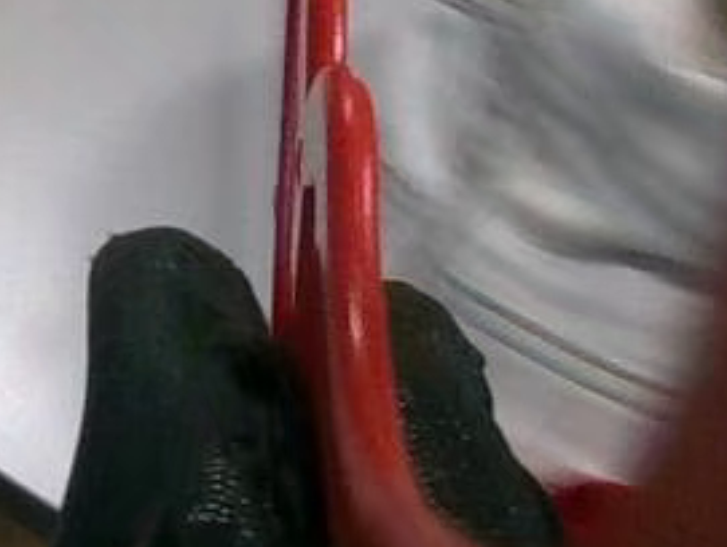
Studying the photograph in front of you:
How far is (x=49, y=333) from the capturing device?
11.33 inches

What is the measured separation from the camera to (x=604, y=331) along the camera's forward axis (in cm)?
26.5

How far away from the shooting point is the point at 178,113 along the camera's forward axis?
14.40 inches

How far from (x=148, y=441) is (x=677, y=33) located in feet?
0.719

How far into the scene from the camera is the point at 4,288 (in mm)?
295

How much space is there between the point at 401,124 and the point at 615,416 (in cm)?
8.9

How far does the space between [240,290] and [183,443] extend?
19mm

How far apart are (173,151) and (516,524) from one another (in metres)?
0.294

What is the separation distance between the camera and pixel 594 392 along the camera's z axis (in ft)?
0.868

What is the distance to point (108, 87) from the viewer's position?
14.46 inches

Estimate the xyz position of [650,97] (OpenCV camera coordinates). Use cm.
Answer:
(6.4, -4.0, 25.9)

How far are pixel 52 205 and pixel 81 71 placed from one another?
0.070 meters

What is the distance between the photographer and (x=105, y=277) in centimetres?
8.5

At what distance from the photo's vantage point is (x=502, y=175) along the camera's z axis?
28.1cm

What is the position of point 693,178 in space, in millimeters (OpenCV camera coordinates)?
(71, -21, 251)

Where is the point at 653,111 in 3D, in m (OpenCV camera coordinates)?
(0.065, -0.037, 0.259)

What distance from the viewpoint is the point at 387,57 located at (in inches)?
11.40
